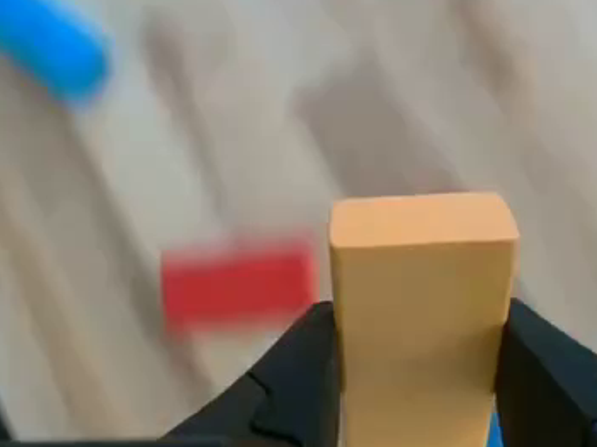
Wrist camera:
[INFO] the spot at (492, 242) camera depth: 7.9 cm
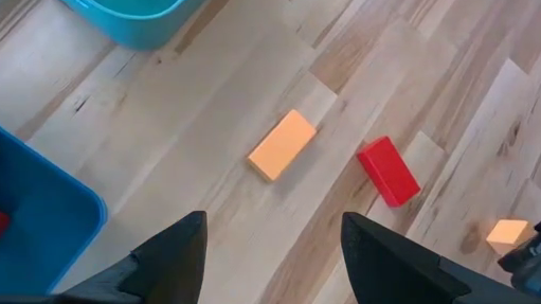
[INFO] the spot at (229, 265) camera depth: 27.5 cm
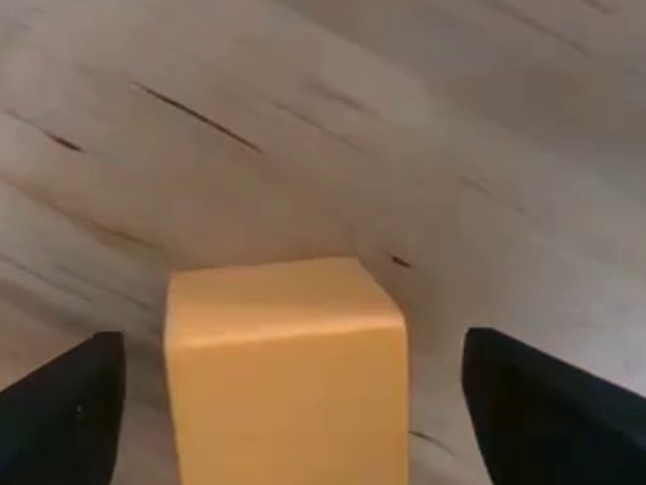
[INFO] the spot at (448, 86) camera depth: 11.4 cm
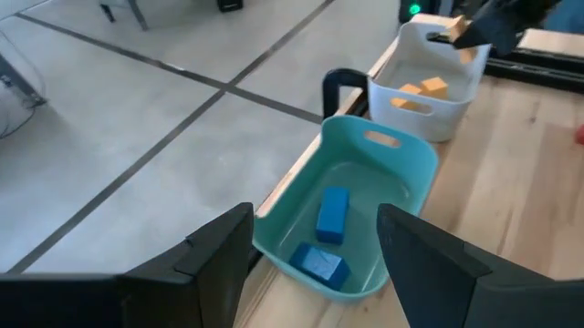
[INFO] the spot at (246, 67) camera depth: 216.1 cm
